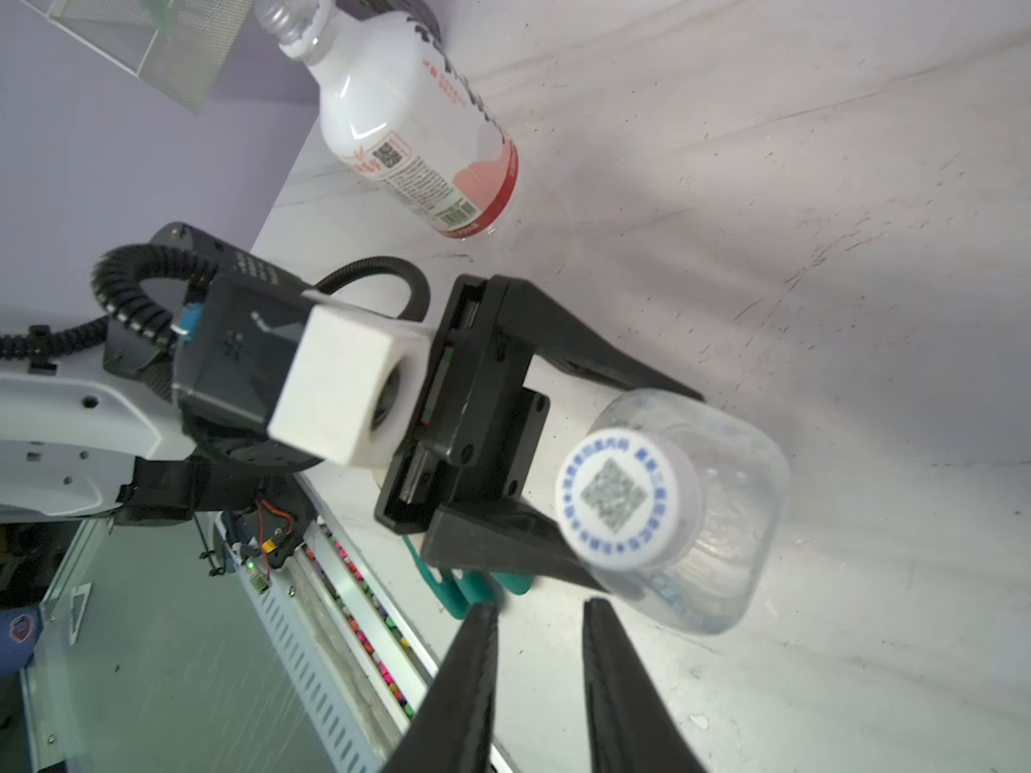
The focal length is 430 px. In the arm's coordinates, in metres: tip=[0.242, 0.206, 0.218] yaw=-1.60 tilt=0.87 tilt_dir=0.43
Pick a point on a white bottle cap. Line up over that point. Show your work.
White bottle cap: pixel (627, 497)
Where the gripper would land: (690, 556)
Error right in the picture ≈ 0.021 m (measured parallel to the ground, though from here the point appears left of the landing spot)
Error up in the picture ≈ 0.026 m
Picture right, in the arm's axes = (cos(yaw), sin(yaw)) = (cos(-1.60), sin(-1.60)) = (-0.029, -1.000)
Picture up, in the arm's axes = (-sin(yaw), cos(yaw)) = (1.000, -0.029)
Move = error right × picture right + error up × picture up = 0.021 × (-0.029, -1.000) + 0.026 × (1.000, -0.029) = (0.025, -0.022) m
New position = tip + move = (0.242, 0.206) + (0.025, -0.022) = (0.267, 0.184) m
Length of the move = √(0.025² + (-0.022)²) = 0.033 m
Lined up to begin with (within 0.02 m)? 0.033 ≥ 0.02, so no
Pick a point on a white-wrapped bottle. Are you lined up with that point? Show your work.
White-wrapped bottle: pixel (412, 127)
Where the gripper would land: (690, 556)
Error right in the picture ≈ -0.080 m
Error up in the picture ≈ 0.186 m
Picture right, in the arm's axes = (cos(yaw), sin(yaw)) = (cos(-1.60), sin(-1.60)) = (-0.029, -1.000)
Picture up, in the arm's axes = (-sin(yaw), cos(yaw)) = (1.000, -0.029)
Move = error right × picture right + error up × picture up = -0.080 × (-0.029, -1.000) + 0.186 × (1.000, -0.029) = (0.188, 0.075) m
New position = tip + move = (0.242, 0.206) + (0.188, 0.075) = (0.430, 0.281) m
Length of the move = √(0.188² + 0.075²) = 0.202 m
Lined up (within 0.02 m)? 0.202 ≥ 0.02, so no
